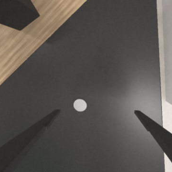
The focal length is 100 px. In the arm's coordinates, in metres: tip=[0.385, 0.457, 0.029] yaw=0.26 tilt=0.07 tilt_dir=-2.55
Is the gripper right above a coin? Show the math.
Coin: at (79, 104)
Going straight down, the gripper lands at: (98, 101)
Error right in the picture ≈ -0.030 m
Error up in the picture ≈ -0.007 m
Picture right, in the arm's axes = (cos(yaw), sin(yaw)) = (cos(0.26), sin(0.26)) = (0.966, 0.257)
Picture up, in the arm's axes = (-sin(yaw), cos(yaw)) = (-0.257, 0.966)
Move = error right × picture right + error up × picture up = -0.030 × (0.966, 0.257) + (-0.007) × (-0.257, 0.966) = (-0.027, -0.014) m
New position = tip + move = (0.385, 0.457) + (-0.027, -0.014) = (0.358, 0.443) m
Distance to move = √((-0.027)² + (-0.014)²) = 0.030 m
Lined up (within 0.02 m)? 0.030 ≥ 0.02, so no
